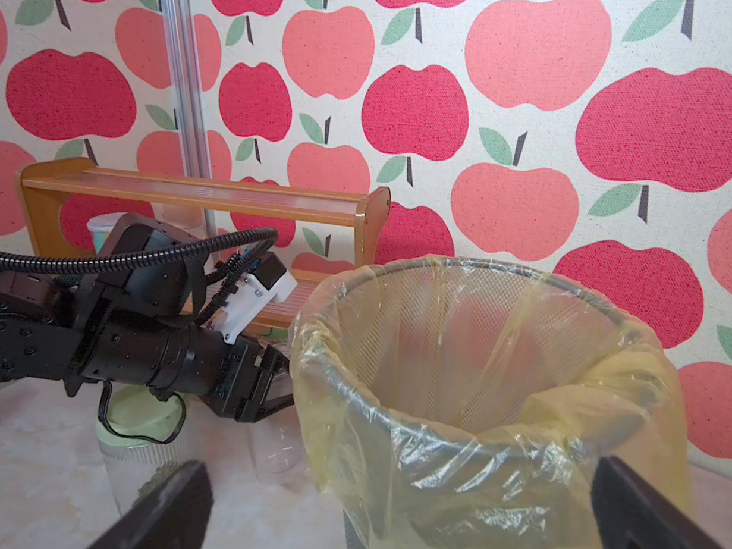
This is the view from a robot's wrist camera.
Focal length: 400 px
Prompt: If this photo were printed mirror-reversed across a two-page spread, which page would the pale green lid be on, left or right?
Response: right

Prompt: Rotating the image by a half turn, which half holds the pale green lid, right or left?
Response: right

